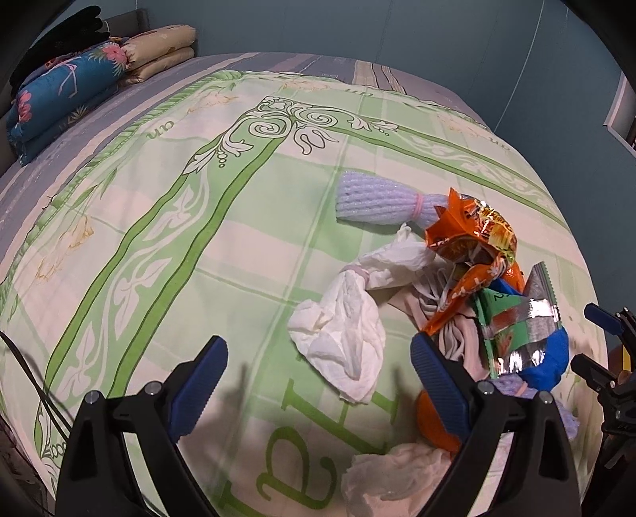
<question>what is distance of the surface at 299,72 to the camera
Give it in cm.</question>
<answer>67.7 centimeters.</answer>
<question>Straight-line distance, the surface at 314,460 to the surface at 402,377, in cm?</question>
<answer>8.1 centimeters.</answer>
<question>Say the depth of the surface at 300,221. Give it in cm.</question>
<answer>21.9 centimeters.</answer>
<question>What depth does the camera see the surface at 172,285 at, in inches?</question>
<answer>6.7 inches.</answer>
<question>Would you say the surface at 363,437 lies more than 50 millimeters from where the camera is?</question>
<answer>Yes.</answer>
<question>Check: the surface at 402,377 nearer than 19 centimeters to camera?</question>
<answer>Yes.</answer>
